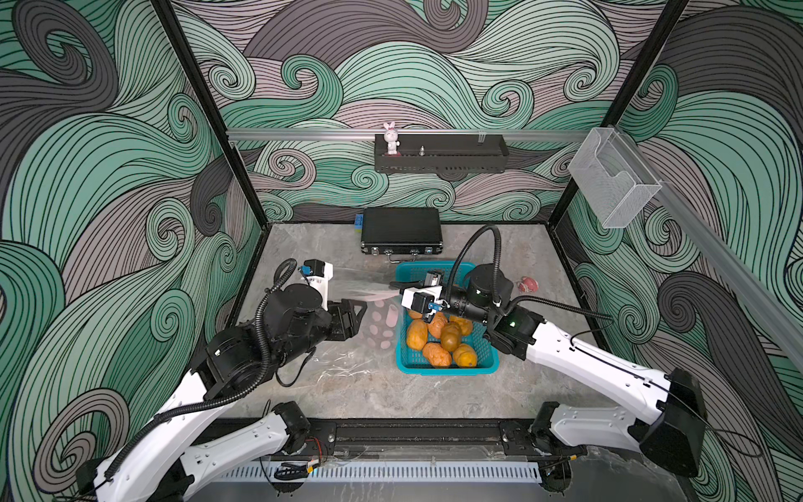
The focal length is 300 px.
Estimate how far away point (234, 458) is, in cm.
53.0
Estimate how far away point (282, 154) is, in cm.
104.9
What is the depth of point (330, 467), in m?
0.71
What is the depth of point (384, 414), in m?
0.79
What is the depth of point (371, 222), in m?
1.17
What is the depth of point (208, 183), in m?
0.92
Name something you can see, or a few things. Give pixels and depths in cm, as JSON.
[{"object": "potato in bag", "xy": [450, 337], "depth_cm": 82.8}, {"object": "black aluminium case", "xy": [379, 225], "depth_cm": 116.6}, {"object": "black base rail", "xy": [354, 436], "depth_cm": 76.0}, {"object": "white slotted cable duct", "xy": [318, 472], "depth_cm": 70.8}]
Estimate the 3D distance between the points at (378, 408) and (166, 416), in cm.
52.3
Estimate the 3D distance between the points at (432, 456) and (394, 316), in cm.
34.2
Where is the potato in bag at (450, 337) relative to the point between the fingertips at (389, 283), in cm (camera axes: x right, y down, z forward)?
16.2, 17.0, 20.0
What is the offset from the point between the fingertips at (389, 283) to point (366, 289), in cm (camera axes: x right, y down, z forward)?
-4.8, 1.3, 0.1
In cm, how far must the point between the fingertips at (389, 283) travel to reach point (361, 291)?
6.2
